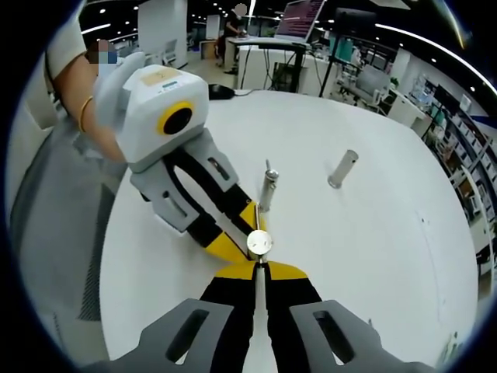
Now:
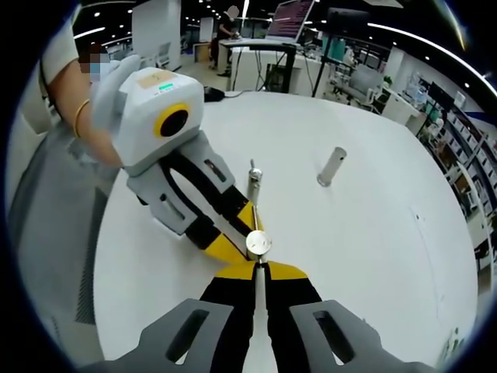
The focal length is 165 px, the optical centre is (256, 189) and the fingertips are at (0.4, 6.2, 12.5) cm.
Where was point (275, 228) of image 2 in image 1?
[283, 229]
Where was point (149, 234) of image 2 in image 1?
[153, 232]
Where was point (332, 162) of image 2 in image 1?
[344, 164]
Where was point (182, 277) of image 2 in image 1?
[185, 275]
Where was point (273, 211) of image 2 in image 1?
[285, 212]
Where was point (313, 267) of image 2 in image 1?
[316, 267]
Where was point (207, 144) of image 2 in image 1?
[211, 142]
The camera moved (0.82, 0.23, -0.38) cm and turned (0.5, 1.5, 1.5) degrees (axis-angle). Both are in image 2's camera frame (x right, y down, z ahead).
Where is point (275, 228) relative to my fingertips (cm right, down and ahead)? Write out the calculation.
Same point in image 1: (283, 229)
Lens distortion: small
Without the rotation = (283, 229) rotated by (-0.5, -1.5, -1.5) degrees = (280, 230)
Disparity in x = 280 - 275 = 5 px, too small to triangulate
Depth by eye ≈ 19.4 cm
Right of the camera = (x - centre x) * depth / focal length = (275 - 256) * 19.4 / 165 = 2.2 cm
Down from the camera = (y - centre y) * depth / focal length = (228 - 189) * 19.4 / 165 = 4.6 cm
From the fingertips = (right, down, depth) - fingertips = (2.2, 4.6, 19.4) - (0.4, 6.2, 12.5) = (1.8, -1.6, 6.9) cm
Between the fingers? no
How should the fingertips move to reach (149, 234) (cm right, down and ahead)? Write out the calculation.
Same point in image 1: (153, 232)
Lens distortion: too large to triangulate
Depth by eye ≈ 16.8 cm
Right of the camera ≈ -13.3 cm
Down from the camera ≈ 5.5 cm
From the fingertips = (right, down, depth) - fingertips = (-13.3, 5.5, 16.8) - (0.4, 6.2, 12.5) = (-13.7, -0.7, 4.3) cm
Between the fingers? no
